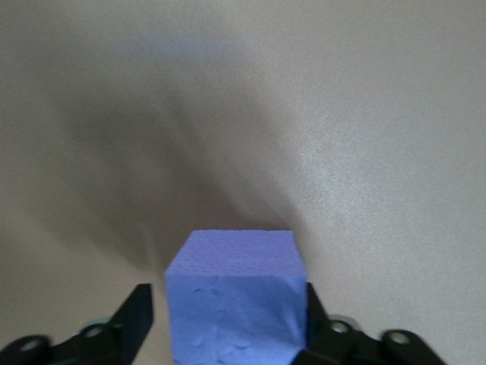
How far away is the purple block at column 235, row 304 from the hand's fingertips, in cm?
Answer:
4.9
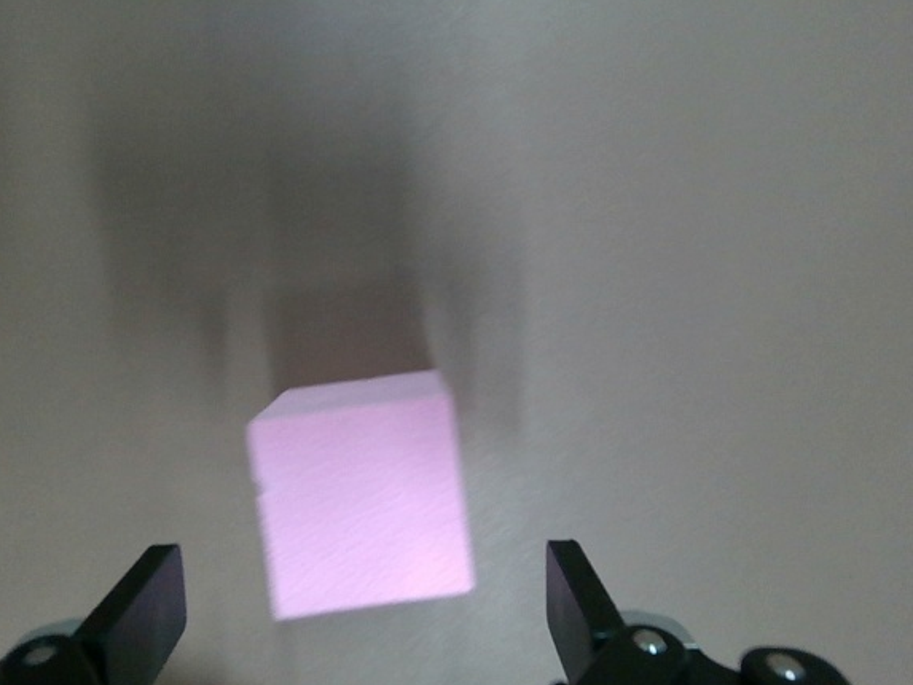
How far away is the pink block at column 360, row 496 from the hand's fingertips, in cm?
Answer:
1.7
